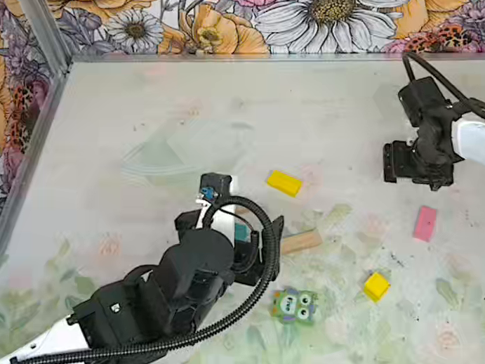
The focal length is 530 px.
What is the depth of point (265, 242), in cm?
66.8
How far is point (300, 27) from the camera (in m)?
1.210
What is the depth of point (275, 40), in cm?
124.2
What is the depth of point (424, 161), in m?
0.847
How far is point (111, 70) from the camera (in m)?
1.234
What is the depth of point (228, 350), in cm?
83.2
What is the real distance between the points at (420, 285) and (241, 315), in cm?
46.6
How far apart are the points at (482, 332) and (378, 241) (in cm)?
21.6
